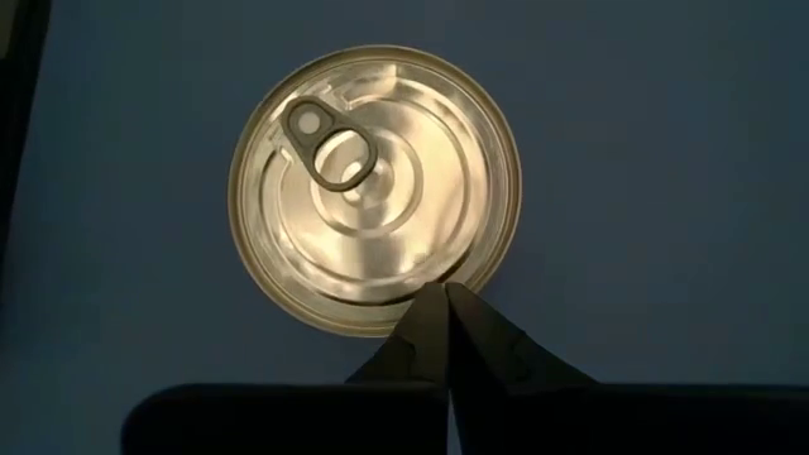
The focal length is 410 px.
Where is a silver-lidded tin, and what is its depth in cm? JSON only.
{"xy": [344, 245], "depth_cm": 12.6}
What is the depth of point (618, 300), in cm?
14.8
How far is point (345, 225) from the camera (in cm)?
12.6
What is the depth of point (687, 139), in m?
0.153
